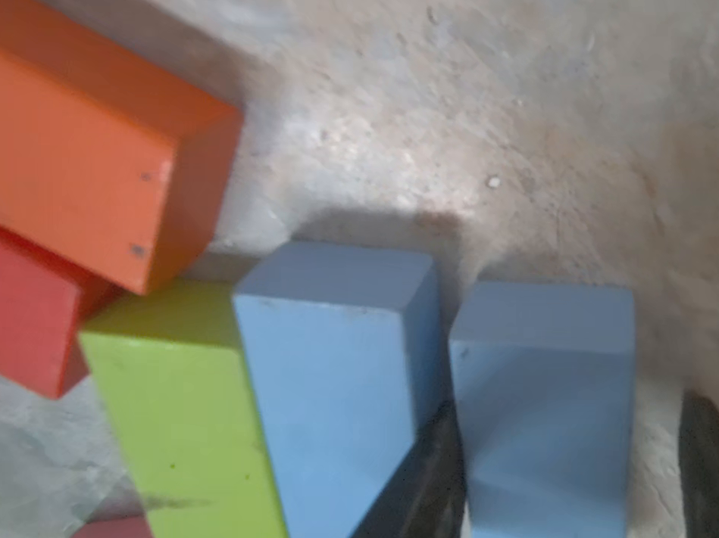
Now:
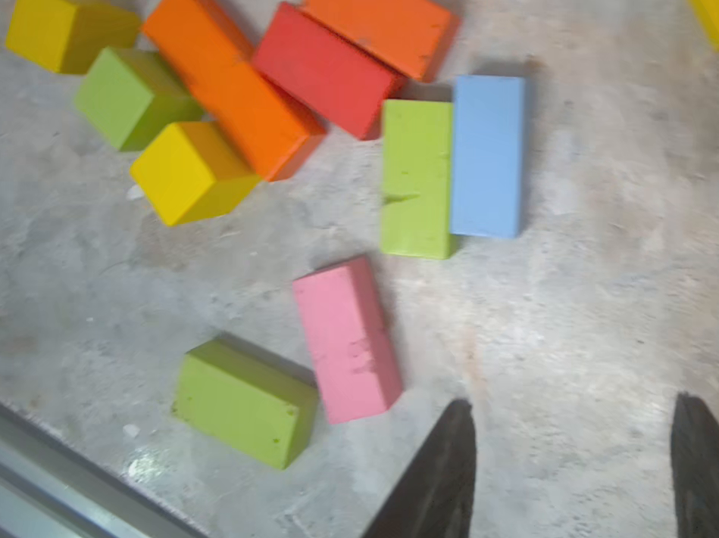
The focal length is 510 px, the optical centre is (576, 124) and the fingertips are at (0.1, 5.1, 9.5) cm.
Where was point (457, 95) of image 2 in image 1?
[246, 332]
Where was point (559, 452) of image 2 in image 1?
out of view
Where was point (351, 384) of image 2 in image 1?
out of view
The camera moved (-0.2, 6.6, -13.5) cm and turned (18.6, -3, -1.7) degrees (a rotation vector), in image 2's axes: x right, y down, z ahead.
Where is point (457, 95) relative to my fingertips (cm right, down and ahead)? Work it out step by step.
Match in image 1: (246, 332)
Lens distortion: small
Corrected for the turn = (246, 332) rotated by (-18.6, 3, 1.7) degrees = (209, 538)
Disparity in y = 538 - 95 = 443 px
Pixels from centre = 538 - 124 = 414 px
Depth = (focal length * move down - pixels from centre * move ahead) / disparity = (510 * 6.6 - 414 * (-13.5)) / 443 = (3366 - (-5589)) / 443 = 8955 / 443 = 20.2 cm
Right of the camera = (x - centre x) * depth / focal length = (457 - 576) * 20.2 / 510 = -4.7 cm
Down from the camera = (y - centre y) * depth / focal length = (95 - 124) * 20.2 / 510 = -1.1 cm
From the fingertips = (right, down, depth) - fingertips = (-4.7, -1.1, 20.2) - (0.1, 5.1, 9.5) = (-4.8, -6.2, 10.7) cm
Between the fingers? no
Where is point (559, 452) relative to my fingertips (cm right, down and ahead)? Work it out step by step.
Match in image 1: out of view, so can't triangulate
Depth by eye ≈ 21.7 cm
Right of the camera ≈ -0.7 cm
Down from the camera ≈ 13.0 cm
From the fingertips = (right, down, depth) - fingertips = (-0.7, 13.0, 21.7) - (0.1, 5.1, 9.5) = (-0.8, 7.9, 12.2) cm
Between the fingers? no
